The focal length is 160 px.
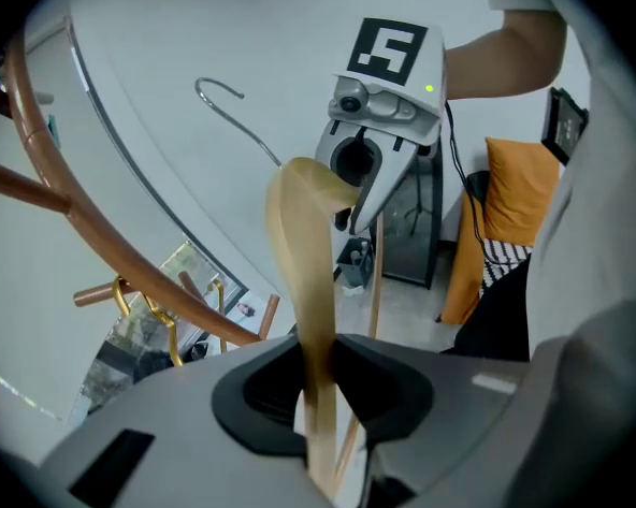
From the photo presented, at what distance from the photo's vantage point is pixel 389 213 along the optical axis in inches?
31.34

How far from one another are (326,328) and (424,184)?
2.402 ft

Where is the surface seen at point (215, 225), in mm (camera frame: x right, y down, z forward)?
(-423, -121, 592)

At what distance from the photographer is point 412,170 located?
0.568 m

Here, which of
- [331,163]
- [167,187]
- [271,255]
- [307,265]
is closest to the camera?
[307,265]

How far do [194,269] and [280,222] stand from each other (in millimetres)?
979

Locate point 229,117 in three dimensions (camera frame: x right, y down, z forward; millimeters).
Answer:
(-374, -589, 515)

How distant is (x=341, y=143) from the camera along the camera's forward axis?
0.463 feet

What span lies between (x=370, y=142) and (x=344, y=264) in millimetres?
977

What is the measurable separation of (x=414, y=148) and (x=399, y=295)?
1.134 m

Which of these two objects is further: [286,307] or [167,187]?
[286,307]

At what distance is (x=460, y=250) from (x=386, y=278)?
2.120 ft

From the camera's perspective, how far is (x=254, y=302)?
37.33 inches

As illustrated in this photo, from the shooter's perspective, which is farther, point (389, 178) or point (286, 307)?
point (286, 307)

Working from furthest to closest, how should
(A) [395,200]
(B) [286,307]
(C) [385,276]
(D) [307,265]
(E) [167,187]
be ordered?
(C) [385,276]
(B) [286,307]
(A) [395,200]
(E) [167,187]
(D) [307,265]

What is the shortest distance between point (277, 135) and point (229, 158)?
29.6 centimetres

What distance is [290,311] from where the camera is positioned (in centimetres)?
101.6

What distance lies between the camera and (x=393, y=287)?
111.8 cm

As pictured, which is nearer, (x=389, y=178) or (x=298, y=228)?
(x=298, y=228)

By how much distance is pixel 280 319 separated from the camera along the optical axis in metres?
0.964

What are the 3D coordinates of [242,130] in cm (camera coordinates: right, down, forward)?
(-33.1, -55.2, 57.3)

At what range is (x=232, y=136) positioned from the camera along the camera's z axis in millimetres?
552

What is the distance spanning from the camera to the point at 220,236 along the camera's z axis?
0.618m
